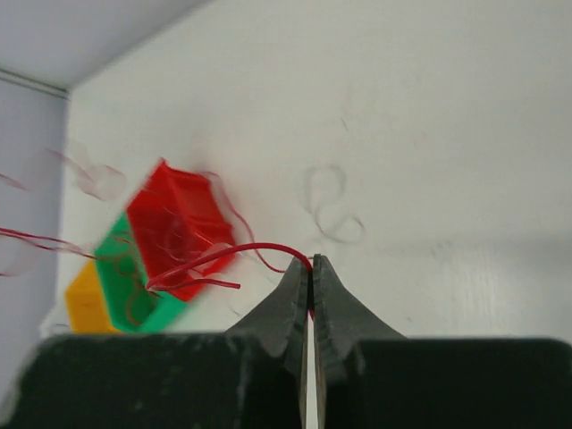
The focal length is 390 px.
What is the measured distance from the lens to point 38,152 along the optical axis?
1.001 m

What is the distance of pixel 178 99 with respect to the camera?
27.89 inches

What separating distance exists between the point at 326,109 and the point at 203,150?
0.791 ft

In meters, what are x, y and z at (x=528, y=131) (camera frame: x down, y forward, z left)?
(-0.077, 0.343, -0.227)

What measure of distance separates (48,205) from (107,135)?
291 millimetres

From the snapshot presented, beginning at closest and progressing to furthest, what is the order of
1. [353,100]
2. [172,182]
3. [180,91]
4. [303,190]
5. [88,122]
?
[353,100] → [303,190] → [172,182] → [180,91] → [88,122]

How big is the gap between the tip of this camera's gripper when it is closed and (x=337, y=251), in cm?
31.8

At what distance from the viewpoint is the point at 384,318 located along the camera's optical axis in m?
0.414

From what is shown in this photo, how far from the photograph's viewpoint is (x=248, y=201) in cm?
56.6

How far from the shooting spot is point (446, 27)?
0.406m

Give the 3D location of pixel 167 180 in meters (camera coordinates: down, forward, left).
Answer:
(-0.047, 0.562, 0.167)

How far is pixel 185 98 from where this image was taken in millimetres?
693

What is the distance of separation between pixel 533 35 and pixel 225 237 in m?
0.434

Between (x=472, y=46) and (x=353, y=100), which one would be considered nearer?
(x=472, y=46)

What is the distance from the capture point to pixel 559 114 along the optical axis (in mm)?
329

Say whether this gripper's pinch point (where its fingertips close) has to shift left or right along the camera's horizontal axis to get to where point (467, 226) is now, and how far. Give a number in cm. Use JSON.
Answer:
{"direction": "right", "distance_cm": 17.0}

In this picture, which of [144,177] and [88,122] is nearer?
[144,177]

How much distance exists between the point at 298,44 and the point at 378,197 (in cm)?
25.9

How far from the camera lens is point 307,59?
0.525m

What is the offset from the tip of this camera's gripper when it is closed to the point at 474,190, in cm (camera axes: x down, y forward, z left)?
(-4.3, 21.9, -17.6)

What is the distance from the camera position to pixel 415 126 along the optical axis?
416 mm

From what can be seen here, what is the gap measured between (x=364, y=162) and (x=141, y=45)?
60.6 cm

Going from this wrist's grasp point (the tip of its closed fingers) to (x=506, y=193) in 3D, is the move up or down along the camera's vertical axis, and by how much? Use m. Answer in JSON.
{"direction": "up", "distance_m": 0.039}

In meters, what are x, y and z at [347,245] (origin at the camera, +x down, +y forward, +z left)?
(0.037, 0.454, -0.073)

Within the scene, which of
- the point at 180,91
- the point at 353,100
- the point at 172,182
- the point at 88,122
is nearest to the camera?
the point at 353,100

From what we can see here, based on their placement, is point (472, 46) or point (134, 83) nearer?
point (472, 46)

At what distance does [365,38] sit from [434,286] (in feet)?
1.011
